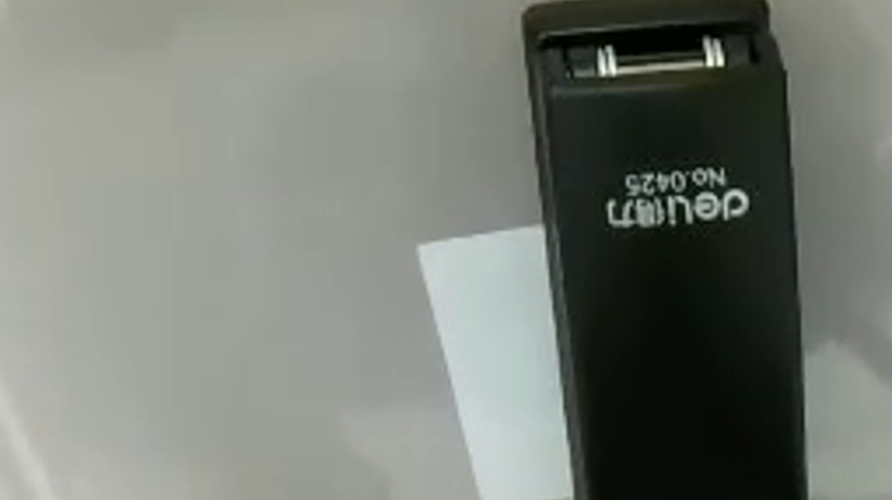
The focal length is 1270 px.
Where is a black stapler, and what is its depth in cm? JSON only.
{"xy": [673, 417], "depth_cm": 15.2}
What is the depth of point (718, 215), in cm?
14.2
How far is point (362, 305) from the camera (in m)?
0.188
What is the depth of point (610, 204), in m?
0.141
